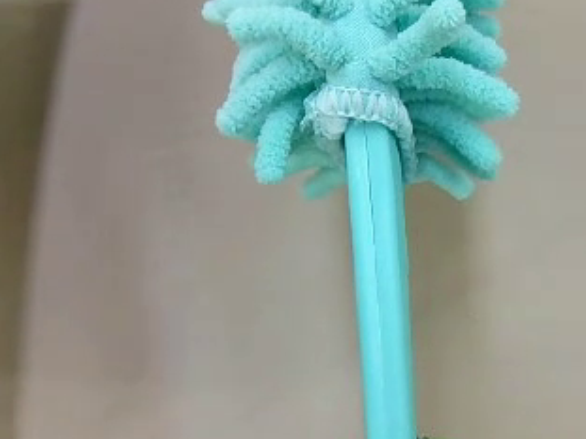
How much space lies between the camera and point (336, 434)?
362 millimetres

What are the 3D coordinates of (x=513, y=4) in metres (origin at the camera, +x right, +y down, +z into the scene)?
(0.142, -0.145, 0.423)

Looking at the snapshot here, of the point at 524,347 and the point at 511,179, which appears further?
the point at 511,179

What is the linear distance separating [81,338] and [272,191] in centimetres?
14.7

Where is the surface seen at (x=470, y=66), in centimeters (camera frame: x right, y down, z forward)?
(3.5, -3.1, 13.3)

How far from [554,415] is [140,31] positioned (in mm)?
365

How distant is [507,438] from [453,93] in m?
0.272

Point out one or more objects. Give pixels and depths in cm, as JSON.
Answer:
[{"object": "handle", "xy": [381, 389], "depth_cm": 11.8}]

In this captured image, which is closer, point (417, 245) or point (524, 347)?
point (524, 347)

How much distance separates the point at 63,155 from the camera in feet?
1.451

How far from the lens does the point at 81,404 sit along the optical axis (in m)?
0.390

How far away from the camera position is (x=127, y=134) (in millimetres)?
437

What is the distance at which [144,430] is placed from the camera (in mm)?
380

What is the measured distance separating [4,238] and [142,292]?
112 millimetres

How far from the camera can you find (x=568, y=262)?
369 mm

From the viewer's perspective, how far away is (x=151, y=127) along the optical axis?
1.430 ft

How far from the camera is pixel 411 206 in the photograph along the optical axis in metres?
0.393

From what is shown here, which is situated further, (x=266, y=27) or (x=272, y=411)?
(x=272, y=411)
